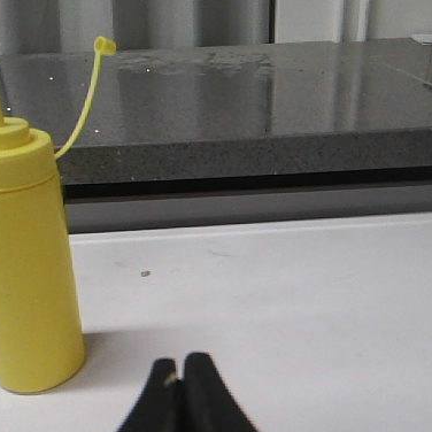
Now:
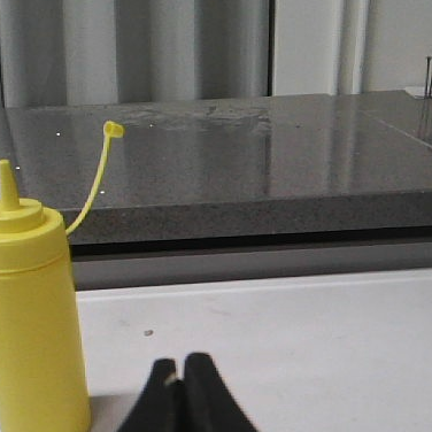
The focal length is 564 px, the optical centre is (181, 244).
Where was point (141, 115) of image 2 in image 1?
[138, 61]
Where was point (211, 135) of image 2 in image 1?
[211, 79]
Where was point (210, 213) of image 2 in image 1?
[210, 151]
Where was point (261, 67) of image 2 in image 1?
[263, 13]
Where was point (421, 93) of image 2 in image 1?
[428, 40]
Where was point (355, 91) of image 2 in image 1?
[360, 38]
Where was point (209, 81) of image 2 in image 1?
[209, 27]
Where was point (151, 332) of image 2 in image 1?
[148, 273]
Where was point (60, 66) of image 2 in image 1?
[53, 11]
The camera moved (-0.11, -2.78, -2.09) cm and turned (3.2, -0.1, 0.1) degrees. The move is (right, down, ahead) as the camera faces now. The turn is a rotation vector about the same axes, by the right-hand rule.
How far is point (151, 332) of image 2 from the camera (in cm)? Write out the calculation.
Match in image 1: (148, 273)
Lens distortion: small
Corrected for the turn = (148, 273) rotated by (-3.2, 0.1, -0.1) degrees = (149, 305)
Parallax in y = 305 - 332 = -27 px
Pixels from centre = 305 - 244 = 61 px
Depth = (focal length * move down - pixels from centre * move ahead) / parallax = (564 * (-2.78) - 61 * (-2.09)) / (-27) = (-1567.92 - (-127.49)) / (-27) = -1440.43 / (-27) = 53.3 cm
